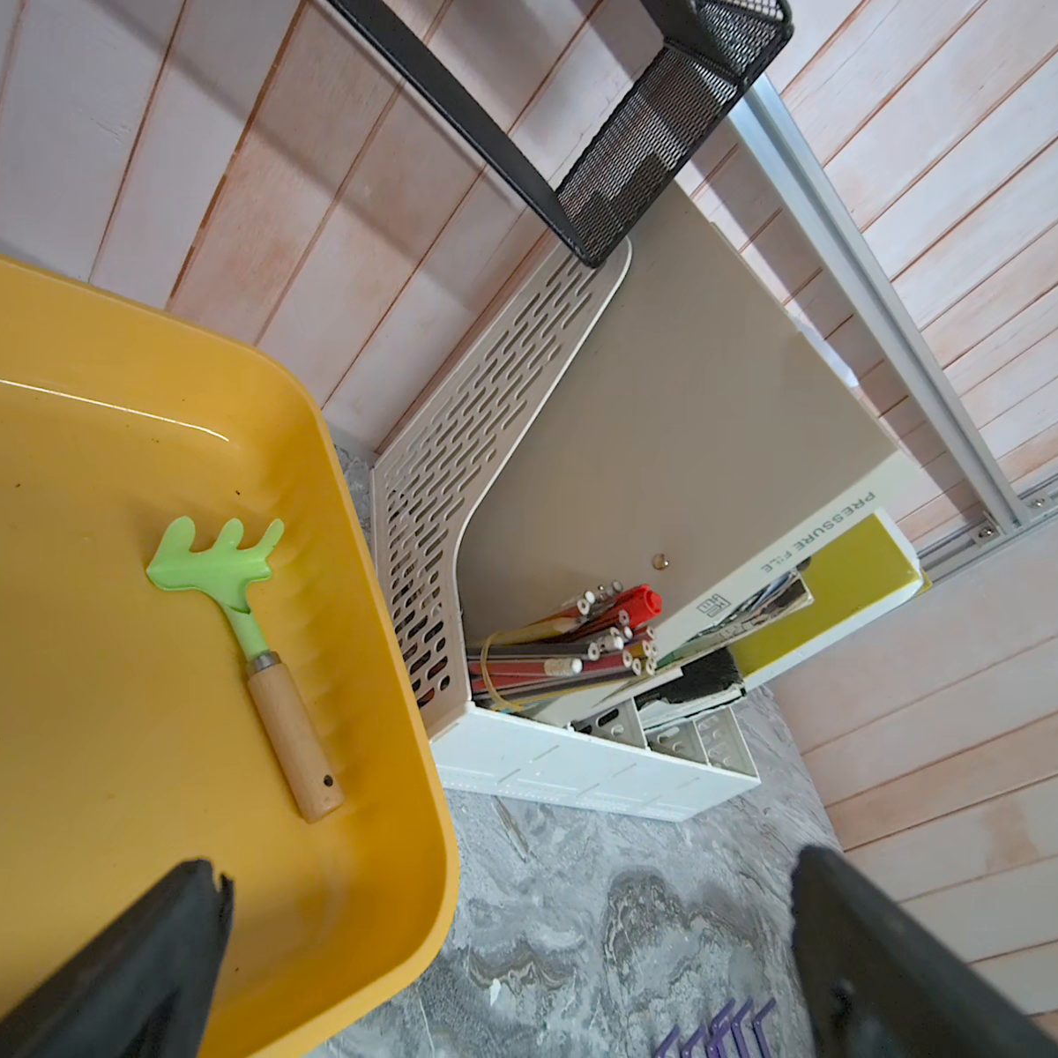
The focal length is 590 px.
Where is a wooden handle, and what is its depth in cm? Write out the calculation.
Pixel: (316, 787)
Edges: (262, 668), (327, 813)
Span in the image = √((327 - 262)² + (813 - 668)²) = 159 px
Physical span ≈ 7.9 cm
Distance from the camera = focal length · physical span / span in the image = 590 · 7.9 / 159 = 29.3 cm
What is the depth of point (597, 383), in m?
0.347
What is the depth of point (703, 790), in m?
0.478
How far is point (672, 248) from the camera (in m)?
0.321
